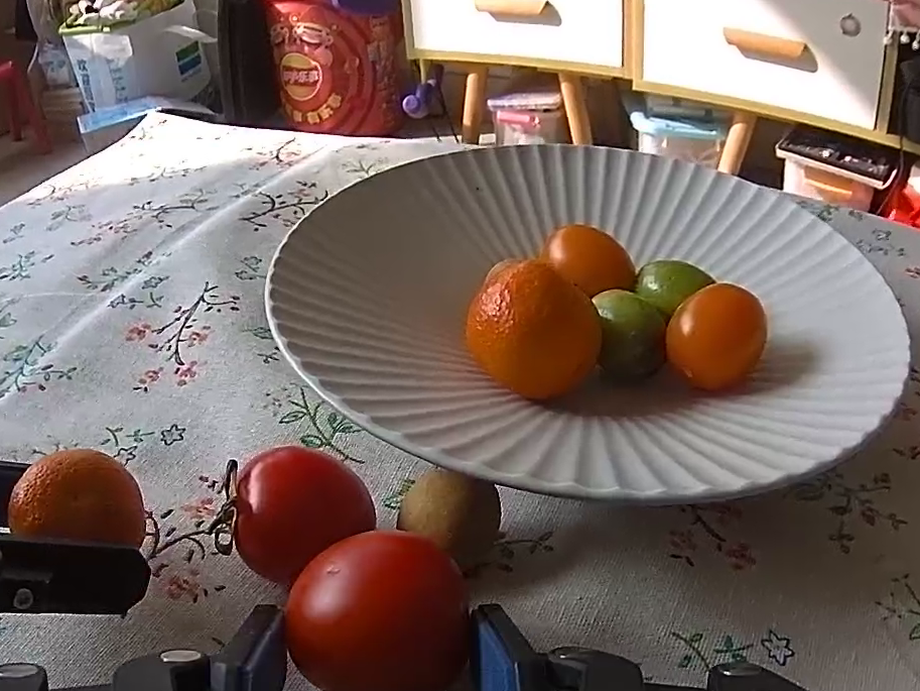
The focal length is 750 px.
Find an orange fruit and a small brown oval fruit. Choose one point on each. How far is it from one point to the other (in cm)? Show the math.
Orange fruit: at (530, 324), depth ~ 21.0 cm
Small brown oval fruit: at (445, 506), depth ~ 18.0 cm
Gap in the image plane ~ 5.6 cm
Depth gap = 21.0 - 18.0 = 3.0 cm
Distance = sqrt(gap in the image plane**2 + depth gap**2) = sqrt(5.6**2 + 3.0**2) = 6.4 cm
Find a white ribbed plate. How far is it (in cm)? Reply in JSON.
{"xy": [373, 282], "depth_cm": 25.1}
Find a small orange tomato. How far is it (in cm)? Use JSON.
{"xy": [720, 328], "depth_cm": 20.1}
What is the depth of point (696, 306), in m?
0.206
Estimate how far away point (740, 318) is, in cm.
19.9
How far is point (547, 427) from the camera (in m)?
0.201
